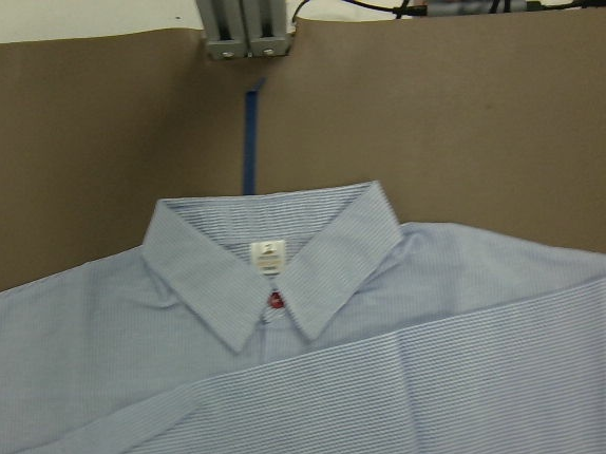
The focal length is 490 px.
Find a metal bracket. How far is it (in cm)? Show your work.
Position in the image: (243, 29)
Edge pixels: (204, 30), (287, 25)
Apparent size = sqrt((287 - 204)^2 + (30 - 25)^2) = 83 px
True size: about 6.1 cm
Depth = focal length * true size / apparent size = 490 * 6.1 / 83 = 36.0 cm
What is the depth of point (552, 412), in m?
0.332
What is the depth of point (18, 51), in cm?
41.8
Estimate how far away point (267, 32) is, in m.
0.370
